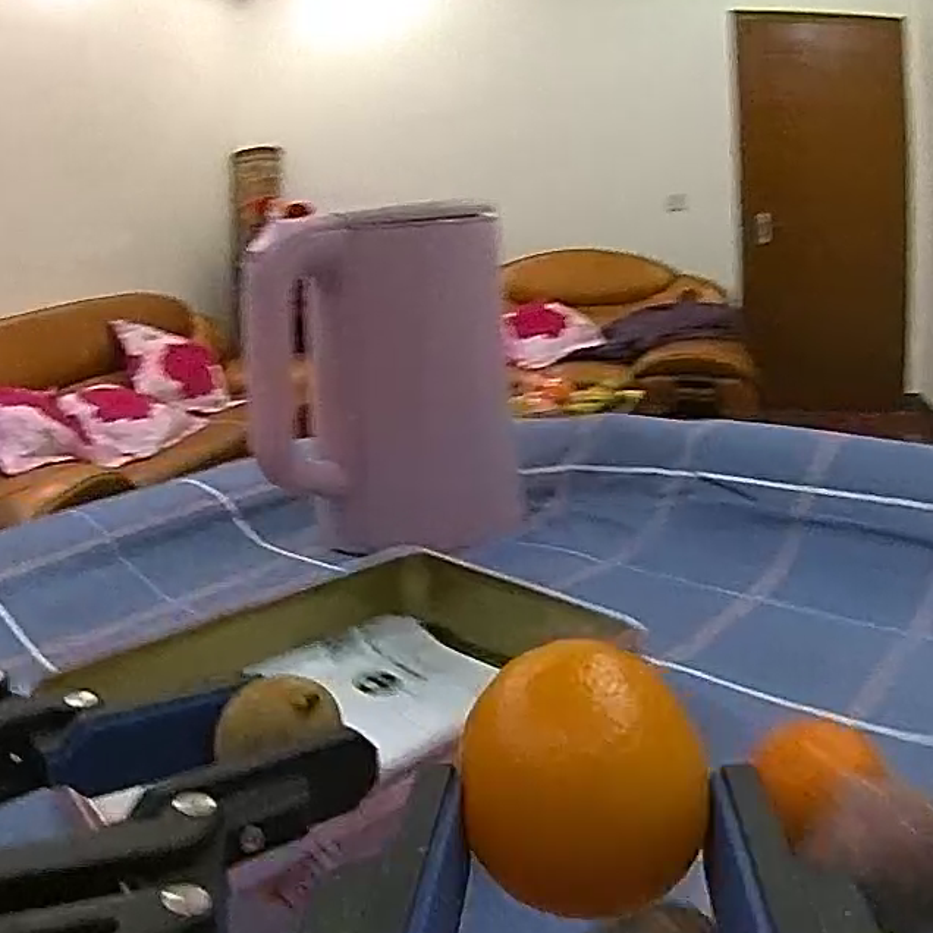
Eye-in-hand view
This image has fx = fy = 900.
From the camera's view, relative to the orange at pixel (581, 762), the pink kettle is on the left.
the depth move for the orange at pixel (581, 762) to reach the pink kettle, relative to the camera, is farther
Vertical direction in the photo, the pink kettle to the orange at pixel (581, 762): down.
